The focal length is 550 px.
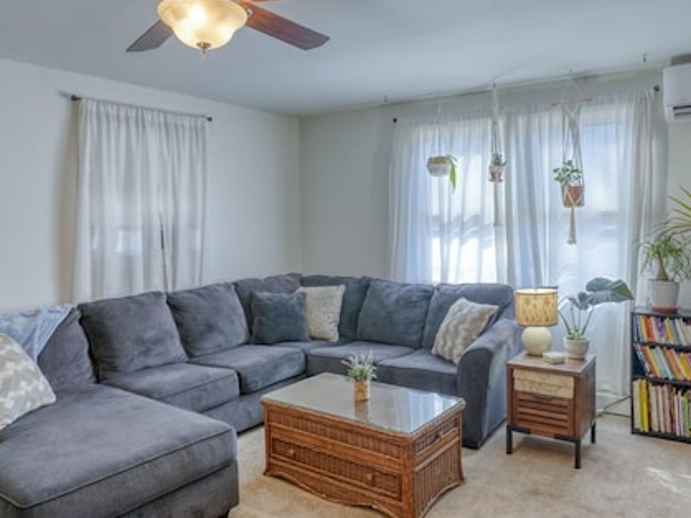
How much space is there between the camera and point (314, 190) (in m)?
5.45

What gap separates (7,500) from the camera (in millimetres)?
1983

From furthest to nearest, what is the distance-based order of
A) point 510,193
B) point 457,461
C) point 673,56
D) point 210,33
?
point 510,193 → point 673,56 → point 457,461 → point 210,33

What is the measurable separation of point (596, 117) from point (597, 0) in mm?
1442

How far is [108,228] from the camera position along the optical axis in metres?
3.94

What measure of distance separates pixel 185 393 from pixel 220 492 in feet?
3.03

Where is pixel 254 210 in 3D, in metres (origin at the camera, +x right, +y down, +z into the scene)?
(-0.81, -0.44, 5.09)

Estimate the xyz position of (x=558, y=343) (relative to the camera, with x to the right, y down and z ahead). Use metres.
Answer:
(1.63, 0.65, 4.06)

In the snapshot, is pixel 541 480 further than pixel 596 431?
No

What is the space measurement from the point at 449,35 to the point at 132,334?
265 cm

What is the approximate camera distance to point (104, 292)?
3933 mm

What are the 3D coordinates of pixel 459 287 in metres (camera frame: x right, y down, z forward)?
(0.88, 0.22, 4.16)

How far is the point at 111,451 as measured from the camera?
7.46 ft

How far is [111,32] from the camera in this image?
2994mm

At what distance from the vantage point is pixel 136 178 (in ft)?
13.4

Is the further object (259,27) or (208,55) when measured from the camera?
(208,55)

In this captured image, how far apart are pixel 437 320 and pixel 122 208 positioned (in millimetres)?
2400

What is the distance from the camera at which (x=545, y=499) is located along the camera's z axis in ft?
8.54

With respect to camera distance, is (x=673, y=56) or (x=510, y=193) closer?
(x=673, y=56)

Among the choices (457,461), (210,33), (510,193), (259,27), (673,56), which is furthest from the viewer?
(510,193)

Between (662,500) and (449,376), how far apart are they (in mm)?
1301

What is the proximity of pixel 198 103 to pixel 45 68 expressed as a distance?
3.82ft

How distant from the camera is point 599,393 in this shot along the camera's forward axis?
3852mm
